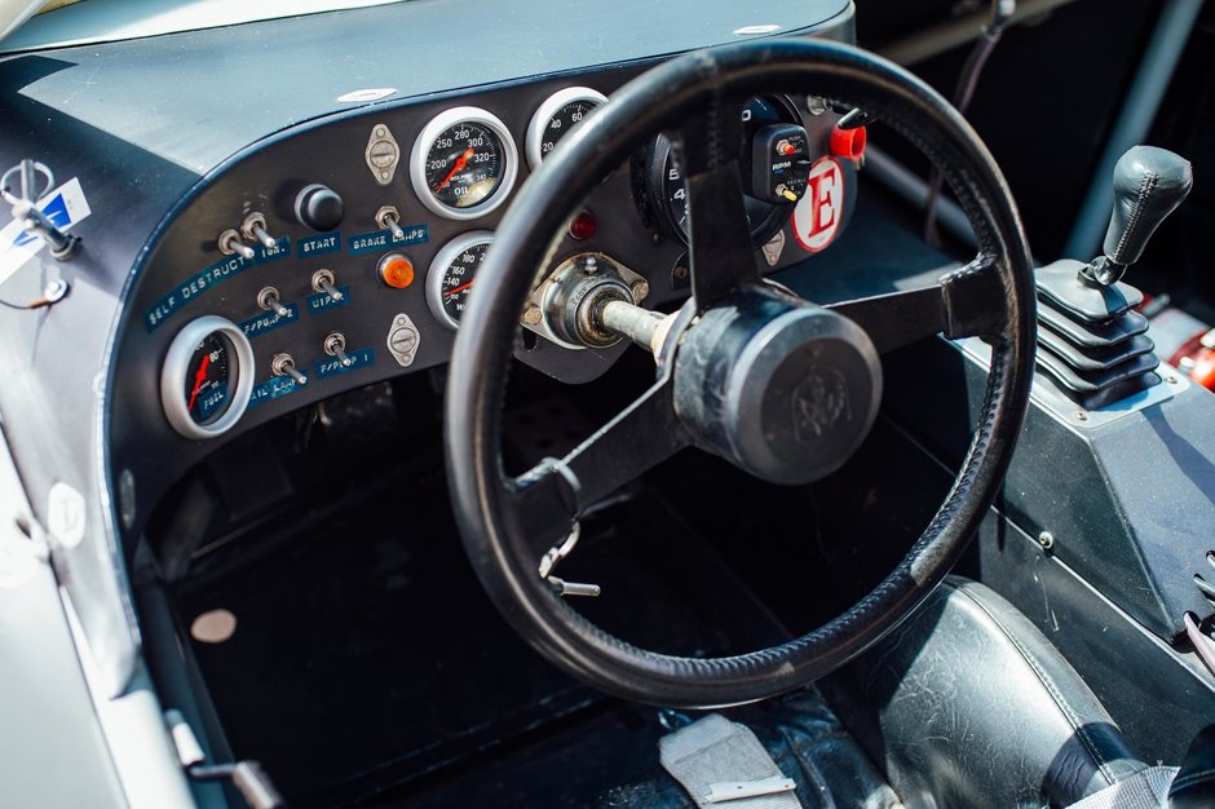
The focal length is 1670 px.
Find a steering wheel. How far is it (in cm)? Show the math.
Location: (736, 366)
Edge pixels: (544, 655), (917, 82)
Apparent size = sqrt((917 - 544)^2 + (655 - 82)^2) = 684 px
Physical size ≈ 35.9 cm
Distance from the camera = focal length * physical size / apparent size = 1670 * 35.9 / 684 = 87.7 cm
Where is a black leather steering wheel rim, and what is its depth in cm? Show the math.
Location: (538, 247)
Edge pixels: (574, 676), (874, 56)
Apparent size = sqrt((874 - 574)^2 + (676 - 56)^2) = 689 px
Physical size ≈ 36.3 cm
Distance from the camera = focal length * physical size / apparent size = 1670 * 36.3 / 689 = 88.0 cm
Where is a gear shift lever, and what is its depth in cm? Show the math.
Location: (1096, 291)
Edge pixels: (1073, 399), (1156, 149)
Apparent size = sqrt((1156 - 1073)^2 + (399 - 149)^2) = 263 px
Physical size ≈ 18.1 cm
Distance from the camera = focal length * physical size / apparent size = 1670 * 18.1 / 263 = 114.9 cm
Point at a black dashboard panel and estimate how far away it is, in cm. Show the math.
Location: (356, 264)
Edge pixels: (123, 336), (836, 119)
Apparent size = sqrt((836 - 123)^2 + (336 - 119)^2) = 745 px
Physical size ≈ 47.1 cm
Distance from the camera = focal length * physical size / apparent size = 1670 * 47.1 / 745 = 105.6 cm
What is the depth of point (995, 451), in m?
0.990
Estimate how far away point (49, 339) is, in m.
0.971
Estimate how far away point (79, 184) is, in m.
1.007
